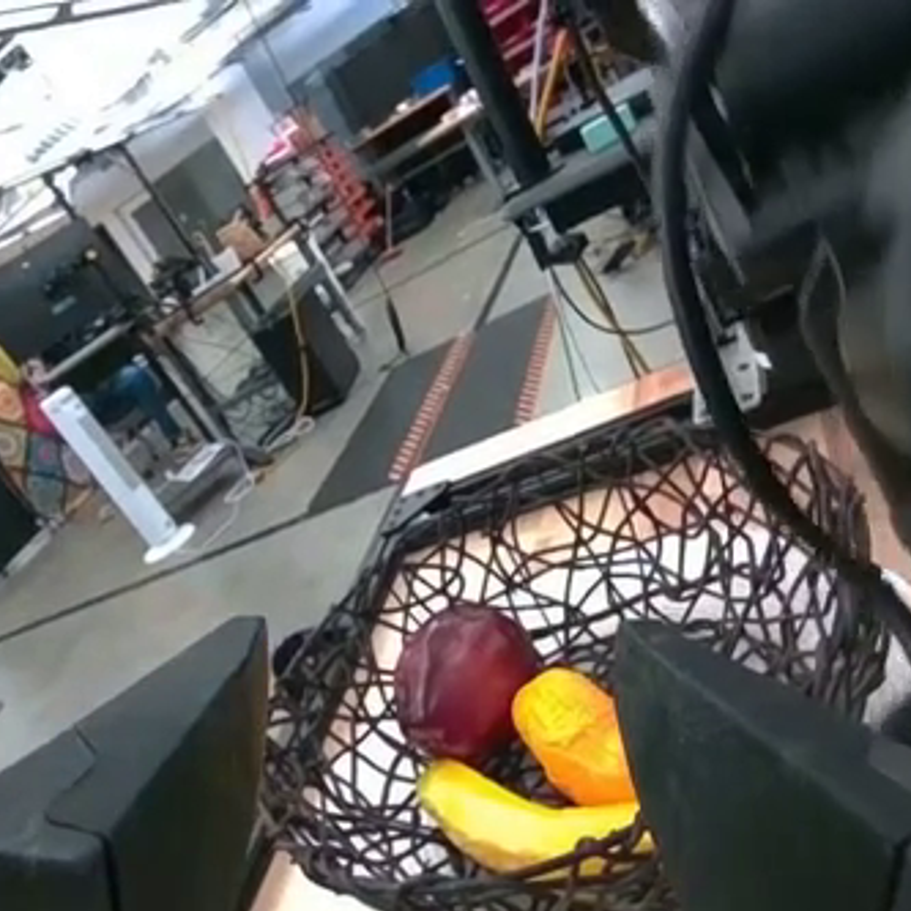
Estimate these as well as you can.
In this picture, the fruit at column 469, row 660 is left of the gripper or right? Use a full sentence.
Relative to the gripper, the fruit at column 469, row 660 is on the right.
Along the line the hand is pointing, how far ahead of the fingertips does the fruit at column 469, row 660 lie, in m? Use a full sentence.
Looking down the gripper's axis, the fingertips are behind the fruit at column 469, row 660 by 0.322 m.
